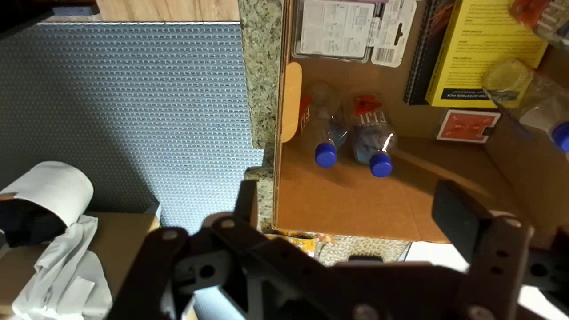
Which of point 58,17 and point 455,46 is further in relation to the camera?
point 58,17

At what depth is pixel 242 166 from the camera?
6.034 feet

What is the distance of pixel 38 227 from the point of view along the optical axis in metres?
1.739

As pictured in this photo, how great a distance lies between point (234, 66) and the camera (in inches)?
57.52

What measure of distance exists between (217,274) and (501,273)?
0.284 feet

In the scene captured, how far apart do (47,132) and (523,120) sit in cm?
204.6

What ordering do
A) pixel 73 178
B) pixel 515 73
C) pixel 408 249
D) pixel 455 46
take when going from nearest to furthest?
pixel 515 73
pixel 455 46
pixel 408 249
pixel 73 178

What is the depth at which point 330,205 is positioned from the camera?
47.6cm

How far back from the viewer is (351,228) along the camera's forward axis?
0.443 metres

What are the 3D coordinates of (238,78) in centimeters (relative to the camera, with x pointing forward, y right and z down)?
(149.5, -21.9, -38.0)

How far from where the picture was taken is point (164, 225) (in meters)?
2.184

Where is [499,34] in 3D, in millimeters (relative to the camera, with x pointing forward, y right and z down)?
(467, 305, -181)

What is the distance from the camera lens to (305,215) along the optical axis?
0.455 m

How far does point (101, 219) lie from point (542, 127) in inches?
84.97

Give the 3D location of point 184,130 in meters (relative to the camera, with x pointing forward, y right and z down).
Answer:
(1.692, -0.530, -0.160)

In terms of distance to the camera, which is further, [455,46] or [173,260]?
[455,46]

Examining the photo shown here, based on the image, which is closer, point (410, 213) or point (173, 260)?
point (173, 260)

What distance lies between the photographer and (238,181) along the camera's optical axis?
75.43 inches

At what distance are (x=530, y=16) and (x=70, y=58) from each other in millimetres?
1678

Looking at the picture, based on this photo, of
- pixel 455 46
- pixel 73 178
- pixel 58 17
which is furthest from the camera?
pixel 73 178

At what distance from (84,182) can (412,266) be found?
7.124 ft

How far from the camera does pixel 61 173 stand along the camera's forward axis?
1806 mm

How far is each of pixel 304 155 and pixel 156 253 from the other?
0.471 metres
